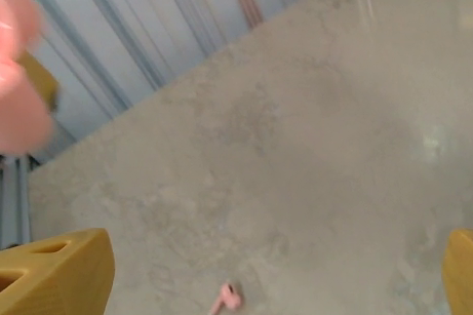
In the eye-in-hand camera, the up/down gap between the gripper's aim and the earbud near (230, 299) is 24.3 centimetres down.
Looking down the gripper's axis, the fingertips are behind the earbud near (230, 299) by 17.0 centimetres.
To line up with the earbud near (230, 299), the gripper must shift left.
